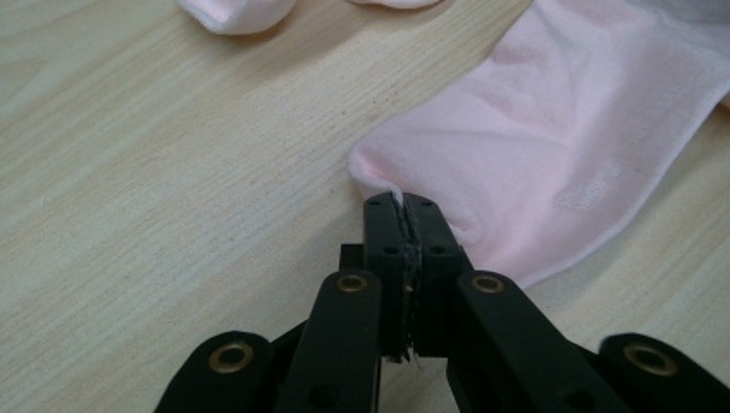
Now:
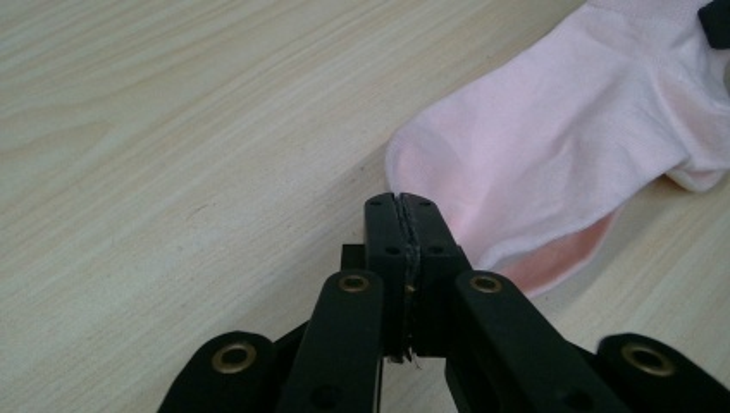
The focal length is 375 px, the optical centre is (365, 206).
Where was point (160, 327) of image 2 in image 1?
[99, 302]
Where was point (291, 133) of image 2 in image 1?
[261, 71]
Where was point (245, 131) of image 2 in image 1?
[206, 70]
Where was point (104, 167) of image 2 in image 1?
[35, 114]
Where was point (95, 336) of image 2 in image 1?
[22, 312]
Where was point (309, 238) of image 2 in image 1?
[276, 196]
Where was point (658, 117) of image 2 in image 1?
out of view
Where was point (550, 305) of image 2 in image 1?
[572, 279]
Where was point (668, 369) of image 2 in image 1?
on the gripper
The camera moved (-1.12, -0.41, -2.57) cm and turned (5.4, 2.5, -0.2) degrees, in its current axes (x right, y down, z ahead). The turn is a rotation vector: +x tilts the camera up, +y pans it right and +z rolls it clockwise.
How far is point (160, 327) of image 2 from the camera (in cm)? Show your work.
Match in image 1: (99, 302)
Lens distortion: small
With the camera's turn undone = (99, 302) rotated by (-5.4, -2.5, 0.2) degrees = (65, 344)
Shift in x = 65 - 160 = -95 px
Pixels from centre = 65 - 365 = -300 px
Depth = (focal length · move right - pixels from centre · move ahead) / shift = (375 · (-1.12) - (-300) · (-2.57)) / (-95) = (-420 - 771) / (-95) = -1191 / (-95) = 12.5 cm
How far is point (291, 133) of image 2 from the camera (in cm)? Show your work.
Match in image 1: (261, 71)
Lens distortion: small
With the camera's turn undone = (261, 71) rotated by (-5.4, -2.5, 0.2) degrees = (247, 108)
Shift in x = 247 - 291 = -44 px
Pixels from centre = 247 - 365 = -118 px
Depth = (focal length · move right - pixels from centre · move ahead) / shift = (375 · (-1.12) - (-118) · (-2.57)) / (-44) = (-420 - 303.26) / (-44) = -723.26 / (-44) = 16.4 cm
